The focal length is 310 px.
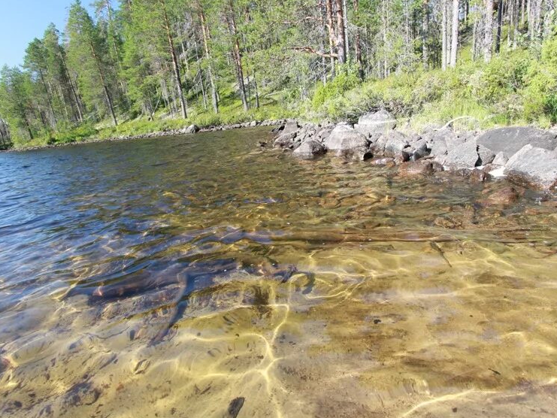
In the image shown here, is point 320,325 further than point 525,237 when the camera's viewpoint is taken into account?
No

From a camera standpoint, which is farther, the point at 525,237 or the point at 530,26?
the point at 530,26

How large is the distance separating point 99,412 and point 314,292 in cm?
195

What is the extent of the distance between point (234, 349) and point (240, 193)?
5012 mm

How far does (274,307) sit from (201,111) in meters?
42.5

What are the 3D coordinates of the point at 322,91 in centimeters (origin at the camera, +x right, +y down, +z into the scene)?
(242, -645, 1688)

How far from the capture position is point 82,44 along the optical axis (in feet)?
145

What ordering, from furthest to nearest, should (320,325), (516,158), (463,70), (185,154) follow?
(185,154) > (463,70) > (516,158) > (320,325)

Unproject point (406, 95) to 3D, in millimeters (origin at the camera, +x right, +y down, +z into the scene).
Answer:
(4882, -4335, 11622)

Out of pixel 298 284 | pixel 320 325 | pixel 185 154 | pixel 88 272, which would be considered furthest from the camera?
pixel 185 154

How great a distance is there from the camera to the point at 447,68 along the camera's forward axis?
1188 cm

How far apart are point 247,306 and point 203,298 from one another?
20.3 inches

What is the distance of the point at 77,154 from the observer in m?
25.2

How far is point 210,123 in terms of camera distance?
1349 inches

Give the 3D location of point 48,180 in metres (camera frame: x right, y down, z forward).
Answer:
(-9.51, -1.17, 13.16)

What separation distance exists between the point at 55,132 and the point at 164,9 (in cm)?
2830

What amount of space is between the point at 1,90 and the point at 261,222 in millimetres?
68797

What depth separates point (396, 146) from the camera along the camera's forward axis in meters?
9.43

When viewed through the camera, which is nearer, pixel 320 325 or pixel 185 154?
pixel 320 325

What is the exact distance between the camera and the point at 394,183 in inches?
273

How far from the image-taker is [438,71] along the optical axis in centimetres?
1155

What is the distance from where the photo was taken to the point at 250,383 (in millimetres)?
2183

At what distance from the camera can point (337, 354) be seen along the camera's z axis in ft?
7.64
